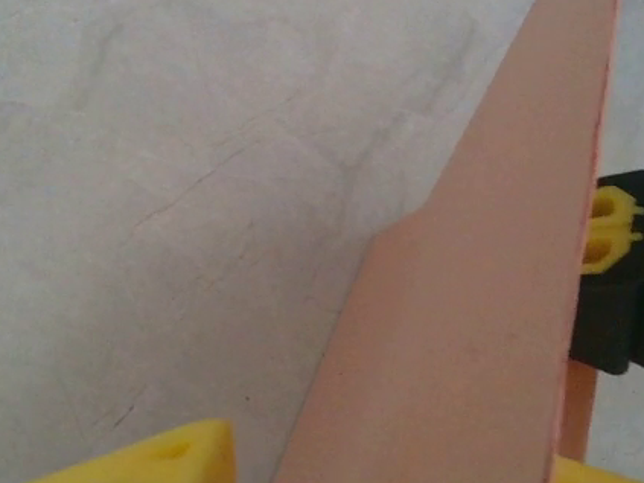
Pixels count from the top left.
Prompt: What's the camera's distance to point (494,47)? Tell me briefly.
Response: Along the camera's viewing axis, point (494,47) is 353 mm out.

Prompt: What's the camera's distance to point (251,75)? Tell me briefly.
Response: Along the camera's viewing axis, point (251,75) is 246 mm out.

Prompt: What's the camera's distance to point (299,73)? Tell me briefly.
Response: Along the camera's viewing axis, point (299,73) is 261 mm out.

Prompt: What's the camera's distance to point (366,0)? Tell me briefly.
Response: Along the camera's viewing axis, point (366,0) is 299 mm out.

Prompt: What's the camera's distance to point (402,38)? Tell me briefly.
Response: Along the camera's viewing axis, point (402,38) is 307 mm out.

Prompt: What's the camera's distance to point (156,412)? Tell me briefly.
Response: Along the camera's viewing axis, point (156,412) is 190 mm out.

